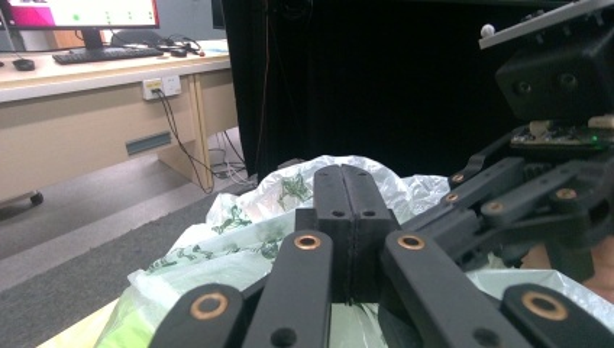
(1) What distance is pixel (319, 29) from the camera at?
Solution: 55.4 in
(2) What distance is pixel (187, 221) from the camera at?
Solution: 61.6 in
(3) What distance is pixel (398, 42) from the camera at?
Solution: 46.2 in
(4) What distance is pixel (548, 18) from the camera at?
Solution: 5.6 in
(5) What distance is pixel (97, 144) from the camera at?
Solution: 52.0 in
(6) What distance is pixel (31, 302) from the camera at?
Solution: 44.4 in
